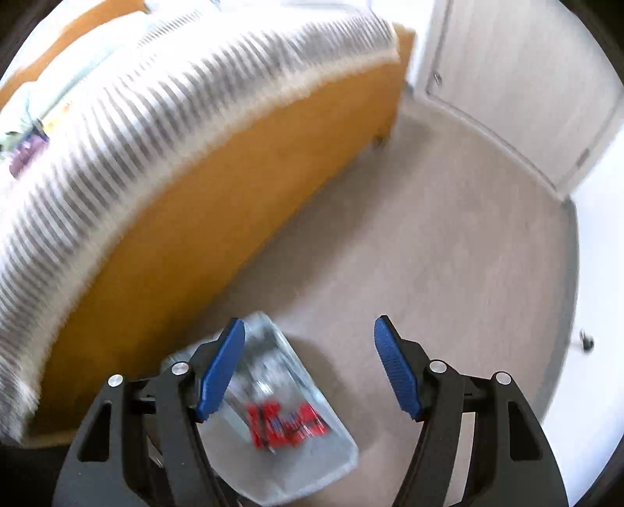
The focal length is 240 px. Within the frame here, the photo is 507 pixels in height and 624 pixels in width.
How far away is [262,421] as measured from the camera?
1.226 ft

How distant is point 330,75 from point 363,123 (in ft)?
0.796

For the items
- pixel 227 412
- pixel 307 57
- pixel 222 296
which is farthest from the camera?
pixel 222 296

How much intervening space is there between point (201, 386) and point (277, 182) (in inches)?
14.97

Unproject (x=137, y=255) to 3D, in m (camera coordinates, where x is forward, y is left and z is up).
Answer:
(0.238, 0.210, 0.004)

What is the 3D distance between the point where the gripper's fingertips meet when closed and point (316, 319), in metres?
0.381

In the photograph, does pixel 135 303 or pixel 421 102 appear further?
pixel 421 102

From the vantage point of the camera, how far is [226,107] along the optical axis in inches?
8.52

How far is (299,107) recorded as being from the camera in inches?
11.95

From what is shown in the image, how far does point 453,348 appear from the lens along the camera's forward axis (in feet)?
1.465

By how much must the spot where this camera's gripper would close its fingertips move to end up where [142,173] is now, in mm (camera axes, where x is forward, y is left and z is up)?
(58, 170, 122)

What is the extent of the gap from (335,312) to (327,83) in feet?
1.437

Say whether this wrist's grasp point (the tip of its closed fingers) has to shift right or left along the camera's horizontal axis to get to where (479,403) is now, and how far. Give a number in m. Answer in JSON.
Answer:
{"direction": "right", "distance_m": 0.059}

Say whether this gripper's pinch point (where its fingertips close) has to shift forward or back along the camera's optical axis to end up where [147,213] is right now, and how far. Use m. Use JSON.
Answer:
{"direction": "forward", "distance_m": 0.090}

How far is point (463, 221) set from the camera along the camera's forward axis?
1.927 feet

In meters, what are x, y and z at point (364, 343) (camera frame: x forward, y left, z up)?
(0.472, -0.113, -0.176)

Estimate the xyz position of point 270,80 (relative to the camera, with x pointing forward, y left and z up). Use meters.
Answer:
(0.232, 0.048, 0.218)

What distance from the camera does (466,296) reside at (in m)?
0.495

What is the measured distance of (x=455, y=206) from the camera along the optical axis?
0.610m

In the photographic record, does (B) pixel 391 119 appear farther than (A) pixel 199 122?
Yes

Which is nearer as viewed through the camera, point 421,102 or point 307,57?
point 307,57

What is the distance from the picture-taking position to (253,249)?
0.495 m

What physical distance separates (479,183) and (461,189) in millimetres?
109

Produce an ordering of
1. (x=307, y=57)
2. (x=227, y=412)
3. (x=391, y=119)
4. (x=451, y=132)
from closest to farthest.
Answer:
(x=307, y=57)
(x=227, y=412)
(x=391, y=119)
(x=451, y=132)

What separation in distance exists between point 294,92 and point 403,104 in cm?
87.5

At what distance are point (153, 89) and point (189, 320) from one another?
0.414m

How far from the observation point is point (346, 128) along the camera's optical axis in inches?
18.52
